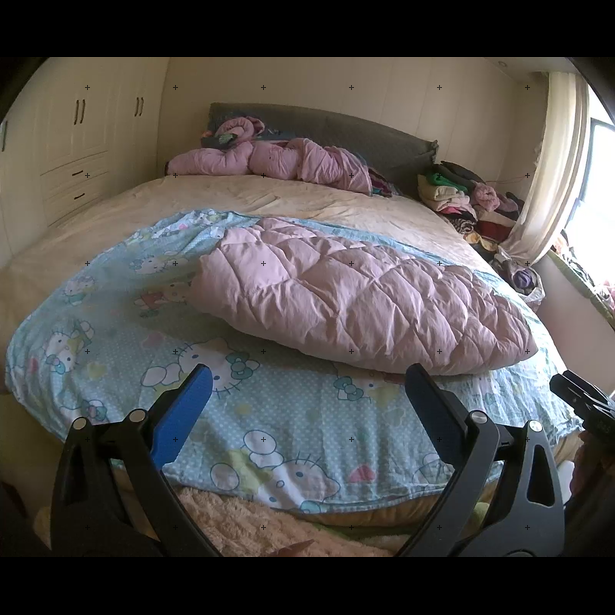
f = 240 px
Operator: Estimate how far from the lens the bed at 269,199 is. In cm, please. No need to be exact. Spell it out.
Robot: Ninety-one centimetres.
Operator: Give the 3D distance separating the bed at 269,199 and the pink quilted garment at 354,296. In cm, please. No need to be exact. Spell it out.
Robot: Seventy-nine centimetres.
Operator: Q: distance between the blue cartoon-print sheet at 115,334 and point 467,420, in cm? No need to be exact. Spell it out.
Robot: Thirty-nine centimetres.
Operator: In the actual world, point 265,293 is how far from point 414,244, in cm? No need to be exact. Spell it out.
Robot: Seventy-four centimetres.
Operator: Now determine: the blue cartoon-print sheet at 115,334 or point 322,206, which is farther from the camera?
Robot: Point 322,206.
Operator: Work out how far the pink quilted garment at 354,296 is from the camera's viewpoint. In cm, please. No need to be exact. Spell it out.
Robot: Twenty-seven centimetres.
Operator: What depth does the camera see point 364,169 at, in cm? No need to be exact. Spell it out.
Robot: One hundred twenty-four centimetres.
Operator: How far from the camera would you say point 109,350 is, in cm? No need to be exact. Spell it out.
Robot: Twenty-four centimetres.
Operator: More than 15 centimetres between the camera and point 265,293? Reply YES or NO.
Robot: YES.
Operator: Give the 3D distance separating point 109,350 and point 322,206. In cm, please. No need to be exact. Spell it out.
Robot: Ninety-one centimetres.
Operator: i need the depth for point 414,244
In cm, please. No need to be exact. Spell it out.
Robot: Eighty centimetres.
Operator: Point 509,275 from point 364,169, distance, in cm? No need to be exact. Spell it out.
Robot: One hundred thirty-one centimetres.
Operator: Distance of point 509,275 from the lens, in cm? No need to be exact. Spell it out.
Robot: One hundred twenty-eight centimetres.
